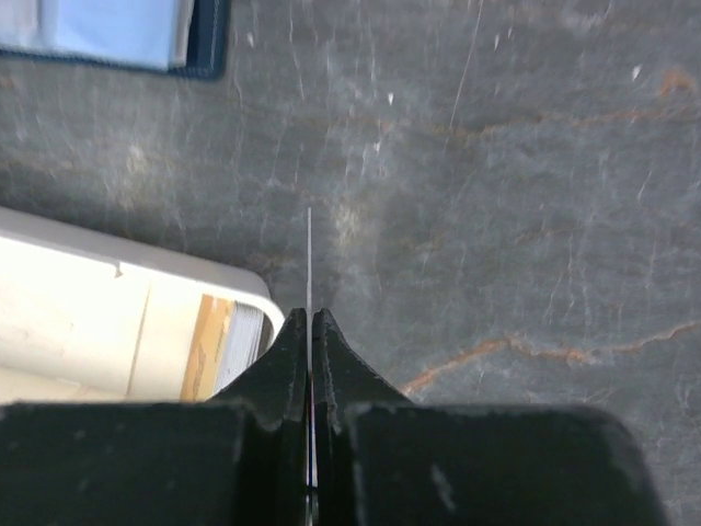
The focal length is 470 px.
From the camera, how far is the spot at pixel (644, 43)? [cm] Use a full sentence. The spot at pixel (644, 43) lies at roughly 24.1cm from the camera.
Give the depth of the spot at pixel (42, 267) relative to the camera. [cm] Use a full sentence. The spot at pixel (42, 267) is at a depth of 22.6cm.
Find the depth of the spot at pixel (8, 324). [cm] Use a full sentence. The estimated depth of the spot at pixel (8, 324) from the camera is 23.0cm.
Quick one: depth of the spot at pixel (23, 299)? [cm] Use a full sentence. Seen from the camera, the spot at pixel (23, 299) lies at a depth of 22.8cm.
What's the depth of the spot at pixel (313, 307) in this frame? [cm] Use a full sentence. Relative to the camera, the spot at pixel (313, 307) sits at a depth of 25.1cm.
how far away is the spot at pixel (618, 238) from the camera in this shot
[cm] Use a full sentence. The range from the camera to the spot at pixel (618, 238) is 26.1cm.
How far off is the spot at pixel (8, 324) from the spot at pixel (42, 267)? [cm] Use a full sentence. The direct distance between the spot at pixel (42, 267) and the spot at pixel (8, 324) works out to 3.6cm.
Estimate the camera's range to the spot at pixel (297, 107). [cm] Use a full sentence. Relative to the camera, the spot at pixel (297, 107) sits at a depth of 22.9cm.
